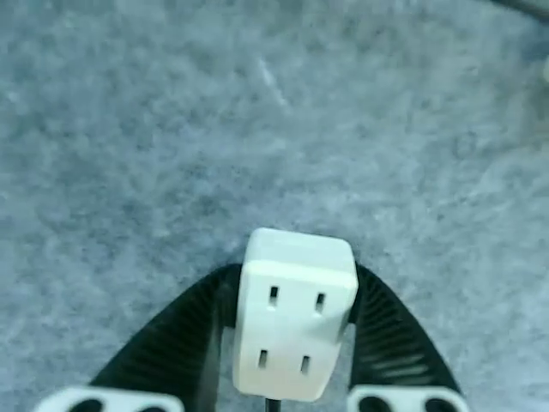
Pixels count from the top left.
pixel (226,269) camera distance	4.6 inches
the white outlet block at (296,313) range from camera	4.1 inches
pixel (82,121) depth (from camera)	3.7 inches
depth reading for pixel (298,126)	3.8 inches
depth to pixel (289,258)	3.9 inches
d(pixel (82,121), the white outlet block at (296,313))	2.8 inches
